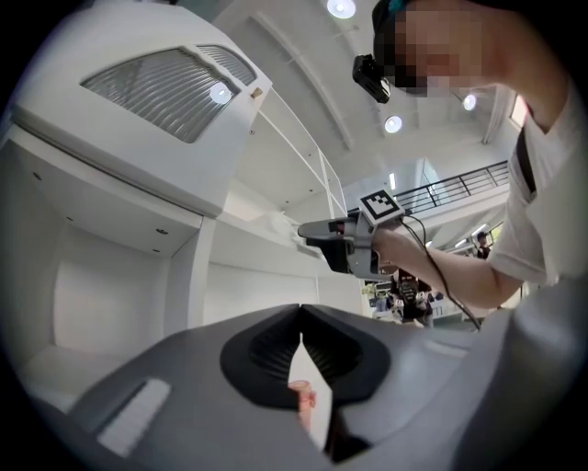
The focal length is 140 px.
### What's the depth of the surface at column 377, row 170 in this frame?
Roughly 464.2 cm.

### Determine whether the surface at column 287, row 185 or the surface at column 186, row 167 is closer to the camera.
The surface at column 186, row 167 is in front.

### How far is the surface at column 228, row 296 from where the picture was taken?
Somewhere near 34.4 cm.

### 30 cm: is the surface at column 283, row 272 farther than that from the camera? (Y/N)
Y.

